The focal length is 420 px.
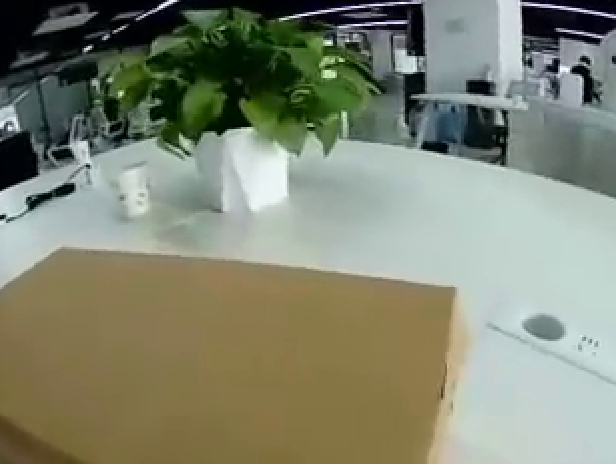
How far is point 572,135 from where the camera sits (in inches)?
33.11

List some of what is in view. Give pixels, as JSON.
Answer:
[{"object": "potted plant", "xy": [229, 105]}]

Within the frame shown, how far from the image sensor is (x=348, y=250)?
48.0 centimetres

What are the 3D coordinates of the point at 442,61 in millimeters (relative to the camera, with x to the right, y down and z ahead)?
(1735, -2286, 5036)

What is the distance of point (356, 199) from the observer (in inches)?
25.80

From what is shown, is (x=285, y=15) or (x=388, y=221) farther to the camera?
(x=285, y=15)

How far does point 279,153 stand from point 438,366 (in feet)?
1.69

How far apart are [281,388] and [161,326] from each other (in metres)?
0.07

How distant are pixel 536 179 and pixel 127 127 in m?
6.04

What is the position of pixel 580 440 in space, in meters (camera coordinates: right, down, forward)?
(0.179, 0.121, 0.206)

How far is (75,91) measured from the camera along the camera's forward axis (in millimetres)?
5682

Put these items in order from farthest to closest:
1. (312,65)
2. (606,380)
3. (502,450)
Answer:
1. (312,65)
2. (606,380)
3. (502,450)

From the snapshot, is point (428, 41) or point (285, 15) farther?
point (285, 15)

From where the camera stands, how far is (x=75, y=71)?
5621 mm

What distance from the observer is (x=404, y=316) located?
17.5 cm

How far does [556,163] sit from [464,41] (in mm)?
4699

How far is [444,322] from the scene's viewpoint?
171mm

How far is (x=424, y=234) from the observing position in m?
0.52
